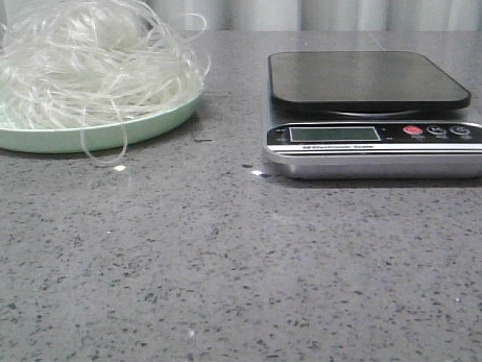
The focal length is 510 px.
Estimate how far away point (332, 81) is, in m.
0.850
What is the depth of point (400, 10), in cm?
80.3
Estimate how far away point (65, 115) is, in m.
0.345
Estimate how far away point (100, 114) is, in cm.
34.8
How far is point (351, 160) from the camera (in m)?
0.288
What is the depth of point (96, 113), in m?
0.348
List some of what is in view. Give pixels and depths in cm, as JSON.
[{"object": "white translucent vermicelli bundle", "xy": [78, 58], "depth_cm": 34.3}, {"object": "pale green round plate", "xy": [13, 120], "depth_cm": 35.6}, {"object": "silver black kitchen scale", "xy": [345, 115], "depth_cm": 34.7}]
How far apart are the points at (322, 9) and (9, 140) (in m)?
0.606
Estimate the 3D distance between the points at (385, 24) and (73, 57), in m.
0.575
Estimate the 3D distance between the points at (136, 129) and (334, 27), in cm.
56.0
